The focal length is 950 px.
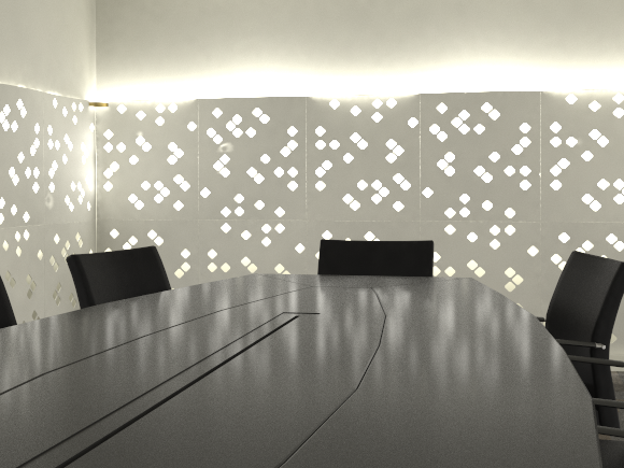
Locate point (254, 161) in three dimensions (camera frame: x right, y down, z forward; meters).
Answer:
(-0.31, -0.38, 5.05)

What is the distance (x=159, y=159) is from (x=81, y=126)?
0.45 m

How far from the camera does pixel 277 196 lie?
5052 mm

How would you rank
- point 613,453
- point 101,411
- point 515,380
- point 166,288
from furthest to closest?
point 166,288 → point 613,453 → point 515,380 → point 101,411

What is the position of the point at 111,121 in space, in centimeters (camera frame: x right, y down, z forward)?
(-111, -62, 521)

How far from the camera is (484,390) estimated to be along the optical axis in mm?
1467

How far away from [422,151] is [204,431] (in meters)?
3.77

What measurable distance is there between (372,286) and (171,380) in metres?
1.37

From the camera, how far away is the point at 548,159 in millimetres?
4741

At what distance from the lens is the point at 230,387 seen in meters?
1.48

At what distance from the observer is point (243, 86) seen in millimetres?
5190

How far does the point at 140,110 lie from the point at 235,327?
131 inches

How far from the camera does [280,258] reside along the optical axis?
506 cm

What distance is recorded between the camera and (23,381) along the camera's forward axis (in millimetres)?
1532

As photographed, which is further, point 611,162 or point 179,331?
point 611,162

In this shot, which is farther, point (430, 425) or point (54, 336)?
point (54, 336)

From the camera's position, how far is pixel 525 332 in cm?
200

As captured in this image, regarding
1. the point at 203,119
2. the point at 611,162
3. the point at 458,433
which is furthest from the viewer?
the point at 203,119

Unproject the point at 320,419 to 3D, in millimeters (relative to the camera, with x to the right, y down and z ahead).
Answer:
(11, 247, 1293)

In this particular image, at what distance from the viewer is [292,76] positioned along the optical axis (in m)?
5.13

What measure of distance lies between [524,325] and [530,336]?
0.47 ft

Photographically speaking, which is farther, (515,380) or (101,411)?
(515,380)

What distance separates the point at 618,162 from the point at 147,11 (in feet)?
8.68
